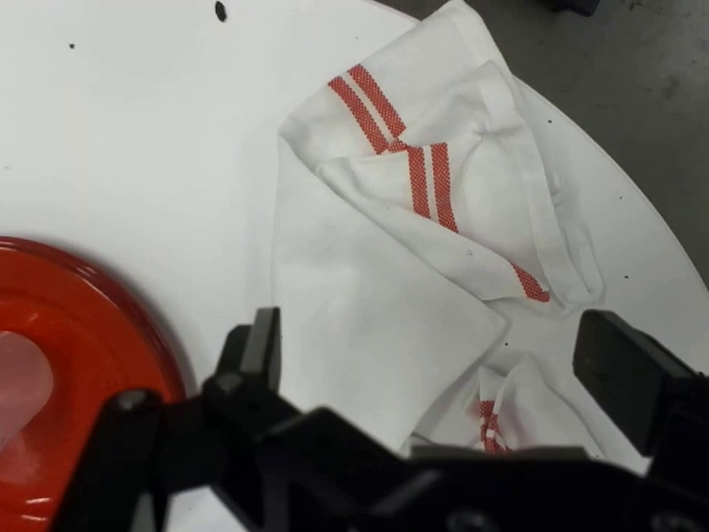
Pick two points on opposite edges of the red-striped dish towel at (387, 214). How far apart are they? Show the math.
True size ≈ 20.5 cm
Opposite edges: (310, 97), (480, 355)
Size in the image = √((480 − 310)² + (355 − 97)²) = 309 px
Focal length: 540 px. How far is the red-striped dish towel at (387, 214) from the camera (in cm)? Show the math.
Depth = focal length × true size / size in the image = 540 × 20.5 / 309 = 35.8 cm
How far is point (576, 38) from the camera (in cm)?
95.5
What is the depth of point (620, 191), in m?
0.34
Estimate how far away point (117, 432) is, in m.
0.10
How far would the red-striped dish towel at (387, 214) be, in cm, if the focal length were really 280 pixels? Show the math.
Depth = focal length × true size / size in the image = 280 × 20.5 / 309 = 18.6 cm
